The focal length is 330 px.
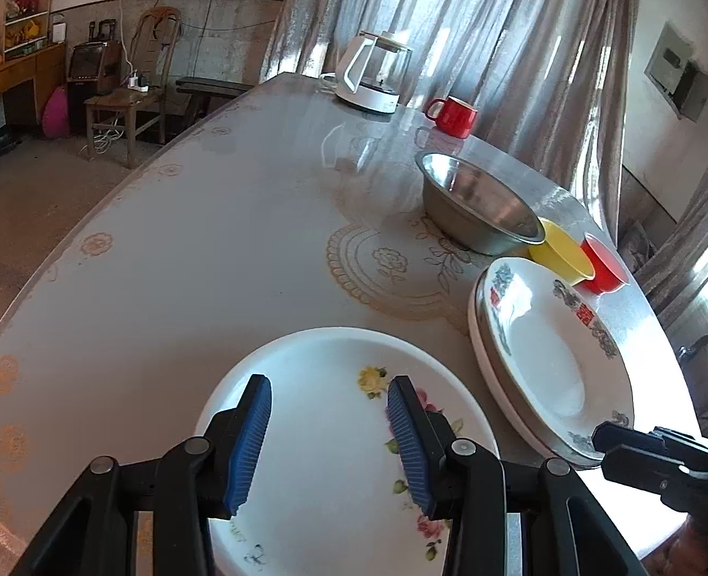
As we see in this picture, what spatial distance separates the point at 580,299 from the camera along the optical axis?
0.285 m

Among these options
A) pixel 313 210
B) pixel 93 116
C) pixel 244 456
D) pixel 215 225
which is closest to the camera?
pixel 244 456

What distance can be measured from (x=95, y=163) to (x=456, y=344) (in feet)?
7.076

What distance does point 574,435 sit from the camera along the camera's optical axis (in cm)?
16.7

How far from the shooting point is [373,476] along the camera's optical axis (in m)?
0.146

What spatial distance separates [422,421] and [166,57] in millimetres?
2286

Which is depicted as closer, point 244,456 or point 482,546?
point 482,546

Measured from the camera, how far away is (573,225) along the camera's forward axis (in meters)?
0.613

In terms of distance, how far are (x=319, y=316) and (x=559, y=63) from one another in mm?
2024

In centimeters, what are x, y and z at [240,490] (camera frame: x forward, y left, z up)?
(6.8, 2.8, -5.1)

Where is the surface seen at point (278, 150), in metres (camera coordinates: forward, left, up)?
(0.356, 0.086, 0.162)

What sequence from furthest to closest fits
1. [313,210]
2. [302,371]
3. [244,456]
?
1. [313,210]
2. [302,371]
3. [244,456]

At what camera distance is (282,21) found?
1323 millimetres

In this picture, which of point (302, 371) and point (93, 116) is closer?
point (302, 371)

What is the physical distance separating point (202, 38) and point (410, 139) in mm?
1817

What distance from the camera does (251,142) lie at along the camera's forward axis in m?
0.353

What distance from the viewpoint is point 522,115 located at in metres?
1.495

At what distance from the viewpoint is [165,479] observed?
0.058 metres

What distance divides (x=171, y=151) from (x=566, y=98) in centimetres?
196.9

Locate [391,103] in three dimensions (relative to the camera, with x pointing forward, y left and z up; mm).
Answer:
(598, -84, 379)

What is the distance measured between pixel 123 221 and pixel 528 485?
0.935ft

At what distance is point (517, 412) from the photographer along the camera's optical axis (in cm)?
17.3

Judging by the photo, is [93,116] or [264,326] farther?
[93,116]
